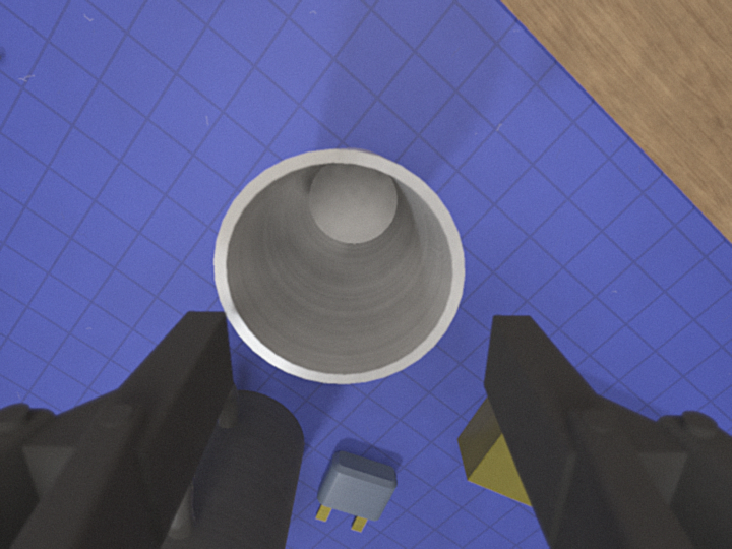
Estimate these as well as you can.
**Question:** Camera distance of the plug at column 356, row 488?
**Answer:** 25.4cm

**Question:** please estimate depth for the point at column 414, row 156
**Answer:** 20.7cm

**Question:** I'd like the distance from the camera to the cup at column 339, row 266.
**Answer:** 19.4cm

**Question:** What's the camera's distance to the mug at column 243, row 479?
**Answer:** 19.9cm

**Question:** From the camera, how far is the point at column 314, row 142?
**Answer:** 20.5cm

